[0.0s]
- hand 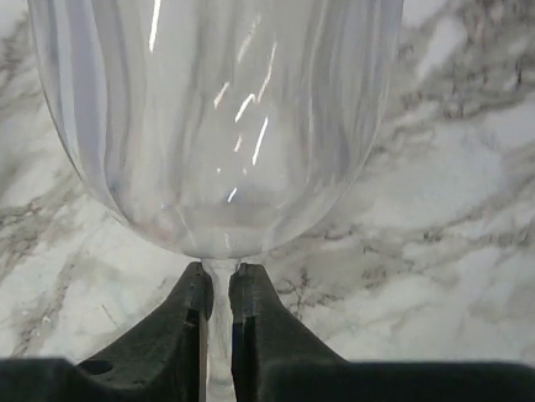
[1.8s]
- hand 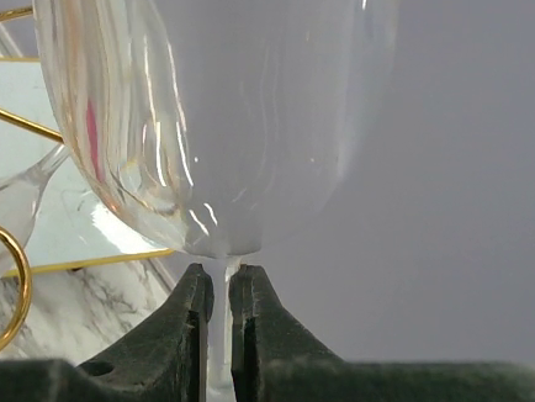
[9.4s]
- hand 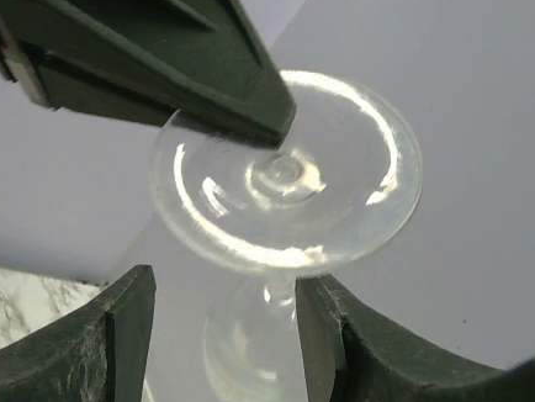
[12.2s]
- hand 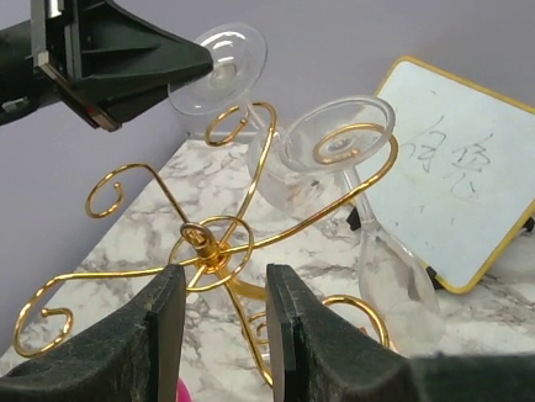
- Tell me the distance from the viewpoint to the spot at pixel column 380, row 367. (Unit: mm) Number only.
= 70
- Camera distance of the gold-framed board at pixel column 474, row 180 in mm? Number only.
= 564
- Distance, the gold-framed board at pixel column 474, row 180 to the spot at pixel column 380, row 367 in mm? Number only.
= 542
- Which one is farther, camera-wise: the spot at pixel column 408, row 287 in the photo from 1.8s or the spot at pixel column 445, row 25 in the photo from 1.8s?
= spot at pixel column 408, row 287 in the photo from 1.8s
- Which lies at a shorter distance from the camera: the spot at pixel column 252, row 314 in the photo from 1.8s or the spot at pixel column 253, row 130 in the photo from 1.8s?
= spot at pixel column 252, row 314 in the photo from 1.8s
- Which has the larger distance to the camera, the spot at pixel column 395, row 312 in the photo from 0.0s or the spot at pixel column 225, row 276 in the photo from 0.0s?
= spot at pixel column 395, row 312 in the photo from 0.0s
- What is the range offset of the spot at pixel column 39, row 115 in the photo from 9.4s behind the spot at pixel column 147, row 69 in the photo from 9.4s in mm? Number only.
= 623
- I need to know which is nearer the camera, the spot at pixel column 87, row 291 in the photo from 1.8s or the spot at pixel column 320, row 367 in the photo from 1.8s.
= spot at pixel column 320, row 367 in the photo from 1.8s
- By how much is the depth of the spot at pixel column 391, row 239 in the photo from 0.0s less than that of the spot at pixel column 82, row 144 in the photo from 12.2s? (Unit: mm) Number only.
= 644
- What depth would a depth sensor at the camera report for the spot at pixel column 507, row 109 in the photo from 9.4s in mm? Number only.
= 578
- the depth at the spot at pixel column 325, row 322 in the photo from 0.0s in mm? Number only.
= 273
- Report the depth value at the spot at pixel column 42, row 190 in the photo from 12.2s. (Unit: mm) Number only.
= 858
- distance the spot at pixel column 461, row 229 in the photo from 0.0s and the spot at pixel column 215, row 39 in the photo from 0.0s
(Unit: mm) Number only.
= 192
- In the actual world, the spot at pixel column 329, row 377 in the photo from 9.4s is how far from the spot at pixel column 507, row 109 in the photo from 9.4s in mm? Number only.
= 570
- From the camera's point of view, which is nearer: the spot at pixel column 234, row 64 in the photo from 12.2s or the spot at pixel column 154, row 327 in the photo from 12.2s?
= spot at pixel column 154, row 327 in the photo from 12.2s
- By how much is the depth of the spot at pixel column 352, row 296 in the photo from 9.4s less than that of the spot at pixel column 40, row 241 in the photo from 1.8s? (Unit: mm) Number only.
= 388
